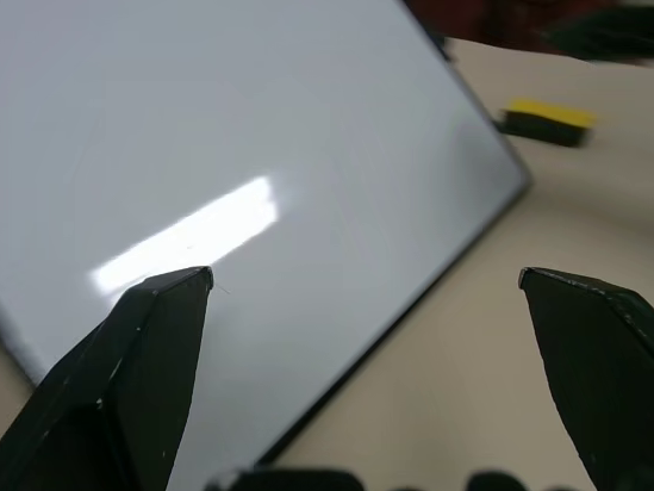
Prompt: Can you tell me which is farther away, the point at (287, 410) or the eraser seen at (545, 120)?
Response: the eraser seen at (545, 120)

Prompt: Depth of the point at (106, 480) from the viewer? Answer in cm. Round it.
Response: 6 cm

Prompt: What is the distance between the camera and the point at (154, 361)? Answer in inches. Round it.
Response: 3 in

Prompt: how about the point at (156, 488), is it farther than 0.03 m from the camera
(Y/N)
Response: Y

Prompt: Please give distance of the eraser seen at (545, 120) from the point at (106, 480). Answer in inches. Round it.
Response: 17 in

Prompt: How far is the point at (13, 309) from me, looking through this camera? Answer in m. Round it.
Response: 0.16 m

